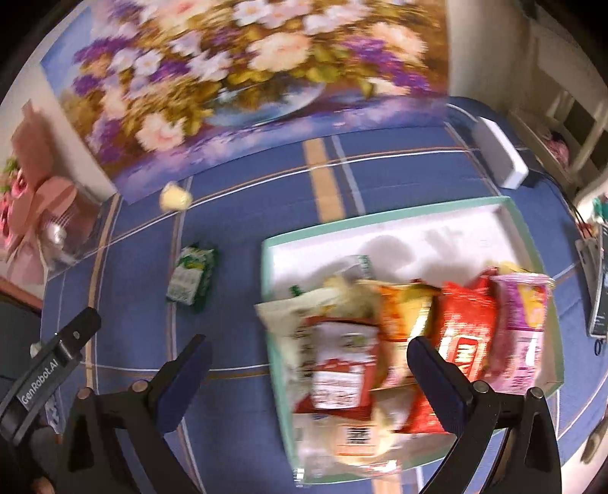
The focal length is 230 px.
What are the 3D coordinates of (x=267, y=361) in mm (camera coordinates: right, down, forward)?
(-38, 90, 207)

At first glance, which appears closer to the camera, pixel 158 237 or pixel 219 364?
pixel 219 364

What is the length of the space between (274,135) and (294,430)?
35.3 cm

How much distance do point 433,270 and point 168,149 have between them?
0.39 m

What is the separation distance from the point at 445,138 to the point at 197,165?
15.37 inches

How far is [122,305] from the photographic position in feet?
0.87

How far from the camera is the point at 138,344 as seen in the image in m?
0.24

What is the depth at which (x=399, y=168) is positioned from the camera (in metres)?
0.26

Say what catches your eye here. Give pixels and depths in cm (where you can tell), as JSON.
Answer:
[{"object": "small pale yellow snack", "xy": [174, 196], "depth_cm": 28.0}, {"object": "pink bouquet", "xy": [34, 205]}, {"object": "pink bag", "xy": [522, 326]}, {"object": "flower painting", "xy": [246, 83], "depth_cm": 22.4}, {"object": "red bag", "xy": [463, 334], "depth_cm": 12.8}]

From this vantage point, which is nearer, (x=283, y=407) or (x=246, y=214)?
(x=283, y=407)

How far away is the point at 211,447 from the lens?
178 mm

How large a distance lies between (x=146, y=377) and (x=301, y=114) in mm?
405

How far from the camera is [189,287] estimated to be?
22.3cm

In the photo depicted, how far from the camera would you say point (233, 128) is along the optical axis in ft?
0.91

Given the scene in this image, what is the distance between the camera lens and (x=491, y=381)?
0.12 meters

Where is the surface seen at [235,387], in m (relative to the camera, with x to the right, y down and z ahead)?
(-0.071, 0.119, 0.202)

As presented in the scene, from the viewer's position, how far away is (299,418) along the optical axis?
15.7 centimetres

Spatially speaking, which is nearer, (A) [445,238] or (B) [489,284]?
(B) [489,284]
